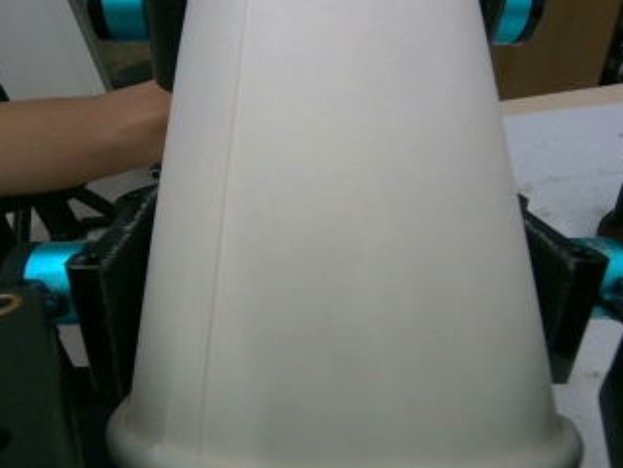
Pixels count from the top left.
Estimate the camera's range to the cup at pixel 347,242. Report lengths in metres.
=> The camera is 0.064 m from the cup at pixel 347,242.
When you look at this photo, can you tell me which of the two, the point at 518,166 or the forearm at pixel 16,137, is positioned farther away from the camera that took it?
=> The point at 518,166 is deeper.
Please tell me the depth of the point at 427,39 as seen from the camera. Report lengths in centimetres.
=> Maybe 7.3 cm.
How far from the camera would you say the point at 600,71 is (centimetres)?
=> Estimated at 182.1 cm.
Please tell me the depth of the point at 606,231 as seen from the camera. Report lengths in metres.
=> The depth is 0.288 m.
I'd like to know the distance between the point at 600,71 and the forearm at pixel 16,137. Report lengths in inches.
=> Around 84.6 in, point to point.
